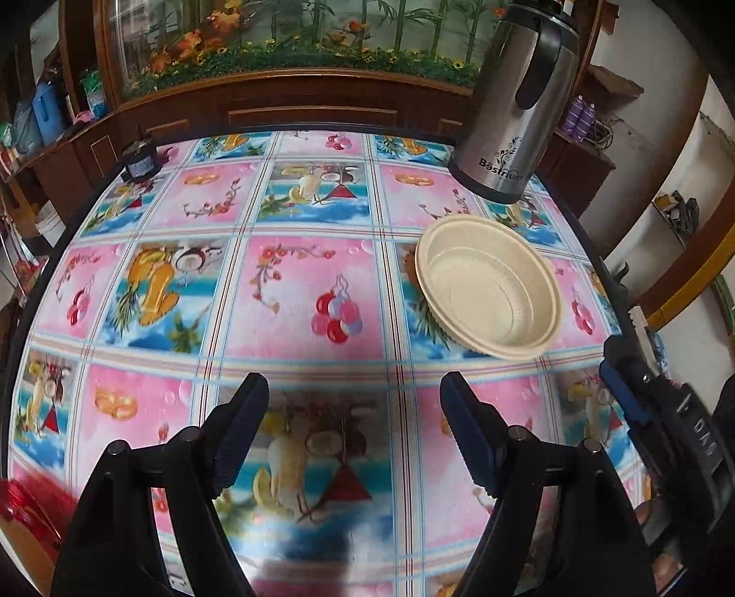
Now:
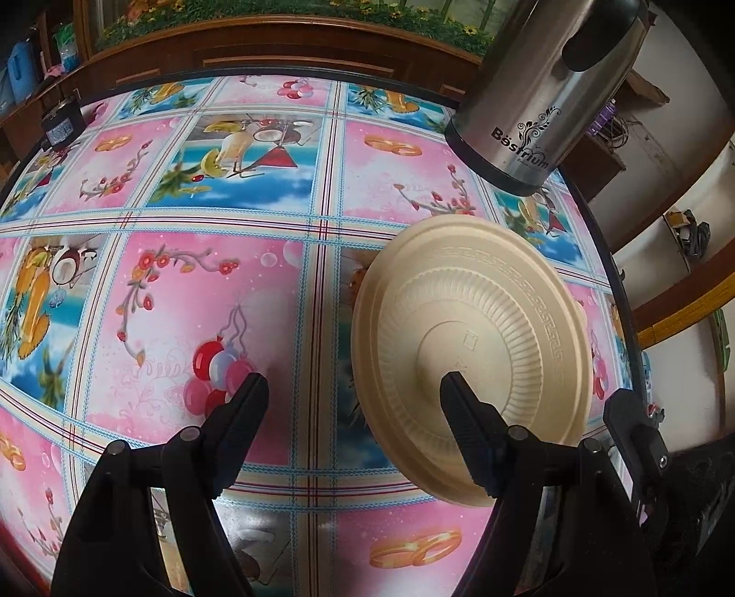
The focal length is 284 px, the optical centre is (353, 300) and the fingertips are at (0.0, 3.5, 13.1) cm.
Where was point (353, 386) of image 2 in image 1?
[416, 313]
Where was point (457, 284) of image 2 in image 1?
[467, 257]
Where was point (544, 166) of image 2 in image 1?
[519, 179]
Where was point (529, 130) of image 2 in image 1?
[503, 156]
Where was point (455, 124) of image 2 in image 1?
[454, 158]
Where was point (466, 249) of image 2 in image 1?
[468, 235]
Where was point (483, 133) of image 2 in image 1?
[474, 163]
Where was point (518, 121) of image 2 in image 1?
[495, 151]
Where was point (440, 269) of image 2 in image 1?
[455, 248]
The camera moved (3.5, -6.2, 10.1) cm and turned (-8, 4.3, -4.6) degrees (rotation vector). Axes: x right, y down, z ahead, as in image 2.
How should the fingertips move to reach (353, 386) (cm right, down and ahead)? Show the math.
Match in image 1: (416, 313)
Lens distortion: small
Corrected for the turn = (416, 313) rotated by (8, -4.3, 4.6) degrees = (394, 277)
Disparity in y = 277 - 386 = -109 px
Pixels from centre = 277 - 300 = -23 px
Depth = (focal length × move down - pixels from centre × move ahead) / disparity = (284 × (-6.2) - (-23) × 10.1) / (-109) = (-1760.8 - (-232.3)) / (-109) = -1528.5 / (-109) = 14.0 cm
Right of the camera ≈ 0.0 cm
Down from the camera ≈ 4.4 cm
Offset = (right, down, depth) - fingertips = (0.0, 4.4, 14.0) - (0.0, 3.5, 13.1) = (0.0, 0.9, 0.9) cm
Between the fingers? maybe
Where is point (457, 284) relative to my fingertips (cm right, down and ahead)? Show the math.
Match in image 1: (467, 257)
Lens distortion: small
Corrected for the turn = (467, 257) rotated by (8, -4.3, 4.6) degrees = (450, 226)
Disparity in y = 226 - 284 = -58 px
Pixels from centre = 226 - 300 = -74 px
Depth = (focal length × move down - pixels from centre × move ahead) / disparity = (284 × (-6.2) - (-74) × 10.1) / (-58) = (-1760.8 - (-747.4)) / (-58) = -1013.4 / (-58) = 17.5 cm
Right of the camera ≈ 6.7 cm
Down from the camera ≈ -1.1 cm
Offset = (right, down, depth) - fingertips = (6.7, -1.1, 17.5) - (0.0, 3.5, 13.1) = (6.7, -4.6, 4.4) cm
Between the fingers? no
